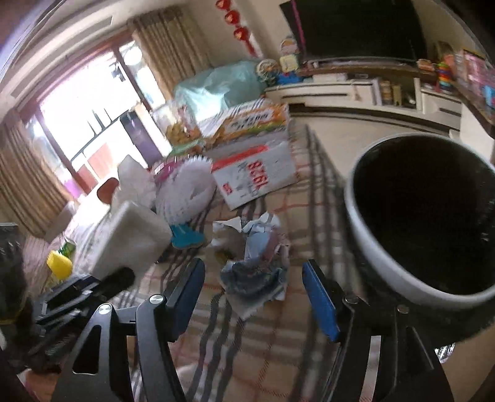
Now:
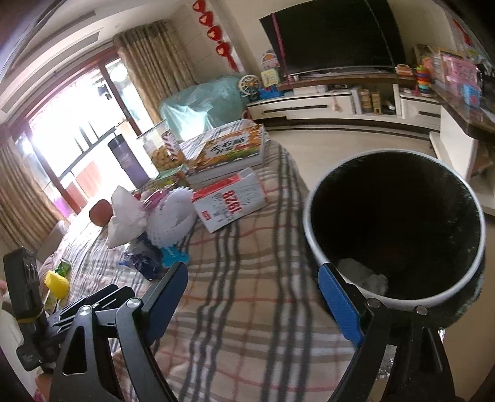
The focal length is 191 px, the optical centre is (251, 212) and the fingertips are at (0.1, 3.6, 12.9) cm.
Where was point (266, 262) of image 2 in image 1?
[299, 246]
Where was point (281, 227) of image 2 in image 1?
[318, 205]
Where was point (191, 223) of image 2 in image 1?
[208, 198]
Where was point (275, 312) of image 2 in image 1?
[311, 308]
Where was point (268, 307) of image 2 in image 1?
[302, 301]
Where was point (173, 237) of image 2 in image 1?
[186, 212]
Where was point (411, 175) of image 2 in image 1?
[448, 164]
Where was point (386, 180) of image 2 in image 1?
[423, 167]
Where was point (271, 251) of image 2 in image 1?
[307, 233]
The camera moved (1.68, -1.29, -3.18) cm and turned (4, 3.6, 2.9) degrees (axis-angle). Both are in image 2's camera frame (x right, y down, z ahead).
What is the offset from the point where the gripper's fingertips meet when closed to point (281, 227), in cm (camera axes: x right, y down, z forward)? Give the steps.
In image 1: (318, 205)
Lens distortion: small
Without the rotation = (318, 205) rotated by (-4, -3.6, -2.9) degrees = (305, 215)
Shift in x = 305 - 281 = 24 px
Pixels from centre = 305 - 251 = 54 px
Depth = (focal length * move right - pixels from centre * move ahead) / shift = (191 * 1.68 - 54 * (-3.18)) / 24 = (320.88 - (-171.72)) / 24 = 492.6 / 24 = 20.5 cm
Right of the camera ≈ 3.4 cm
Down from the camera ≈ 1.7 cm
From the fingertips = (right, down, depth) - fingertips = (3.4, 1.7, 20.5) - (0.1, 3.6, 12.9) = (3.3, -1.9, 7.6) cm
Between the fingers? no
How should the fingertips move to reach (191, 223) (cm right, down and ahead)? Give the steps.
In image 1: (208, 198)
Lens distortion: small
Without the rotation = (208, 198) rotated by (-4, -3.6, -2.9) degrees = (195, 214)
Shift in y = 214 - 223 = -9 px, too small to triangulate
Estimated depth ≈ 23.9 cm
Right of the camera ≈ -7.8 cm
Down from the camera ≈ 1.4 cm
From the fingertips = (right, down, depth) - fingertips = (-7.8, 1.4, 23.9) - (0.1, 3.6, 12.9) = (-7.9, -2.2, 11.0) cm
Between the fingers? no
